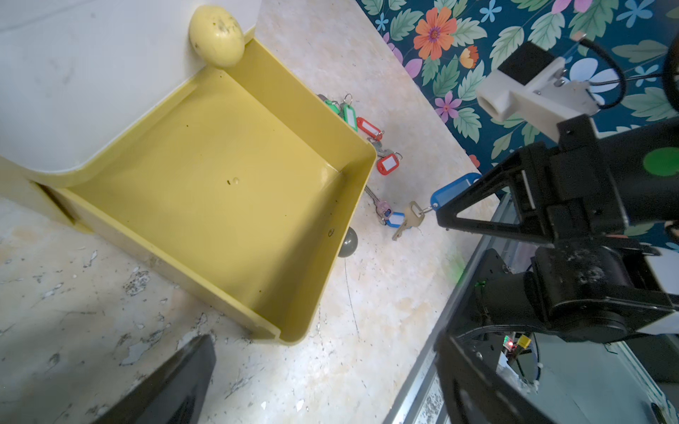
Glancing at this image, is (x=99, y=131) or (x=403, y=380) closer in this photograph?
(x=99, y=131)

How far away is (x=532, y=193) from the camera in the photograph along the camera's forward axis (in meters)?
0.15

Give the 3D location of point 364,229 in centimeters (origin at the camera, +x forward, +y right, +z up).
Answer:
(28.2, 4.2, -1.7)

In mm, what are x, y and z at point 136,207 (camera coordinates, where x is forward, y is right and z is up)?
(172, -140, 4)

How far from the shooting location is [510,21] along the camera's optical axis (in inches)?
17.42

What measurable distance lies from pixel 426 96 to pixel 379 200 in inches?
16.22

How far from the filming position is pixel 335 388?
0.20 m

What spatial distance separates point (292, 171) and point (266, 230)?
0.07 meters

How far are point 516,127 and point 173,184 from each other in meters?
0.62

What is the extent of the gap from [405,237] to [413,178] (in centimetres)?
10.9

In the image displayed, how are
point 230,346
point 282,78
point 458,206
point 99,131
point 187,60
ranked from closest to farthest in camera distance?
point 99,131, point 187,60, point 230,346, point 458,206, point 282,78

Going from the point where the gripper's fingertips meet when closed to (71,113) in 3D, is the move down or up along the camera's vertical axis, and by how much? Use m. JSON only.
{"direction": "up", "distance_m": 0.086}

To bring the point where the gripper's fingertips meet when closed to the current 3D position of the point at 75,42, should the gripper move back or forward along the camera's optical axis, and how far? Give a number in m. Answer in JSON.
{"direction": "back", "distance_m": 0.018}

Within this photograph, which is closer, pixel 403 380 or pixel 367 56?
pixel 403 380

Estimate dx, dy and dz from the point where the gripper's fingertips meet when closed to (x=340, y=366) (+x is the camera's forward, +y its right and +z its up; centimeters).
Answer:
(11.2, 1.1, -7.5)

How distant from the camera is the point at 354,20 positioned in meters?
0.51

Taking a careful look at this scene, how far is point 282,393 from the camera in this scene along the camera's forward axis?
0.584 ft

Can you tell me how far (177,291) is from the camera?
0.559ft

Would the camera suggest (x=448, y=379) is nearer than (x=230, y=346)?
Yes

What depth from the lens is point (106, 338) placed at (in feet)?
0.47

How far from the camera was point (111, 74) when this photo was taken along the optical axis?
0.316 feet

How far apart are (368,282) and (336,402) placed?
10.4cm

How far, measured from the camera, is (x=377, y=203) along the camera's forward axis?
0.31m

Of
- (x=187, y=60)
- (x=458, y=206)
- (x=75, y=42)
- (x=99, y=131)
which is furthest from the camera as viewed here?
(x=458, y=206)

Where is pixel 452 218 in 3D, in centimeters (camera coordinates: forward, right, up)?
(20.4, 10.7, -0.4)

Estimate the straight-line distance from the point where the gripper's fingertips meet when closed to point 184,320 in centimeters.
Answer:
12.5
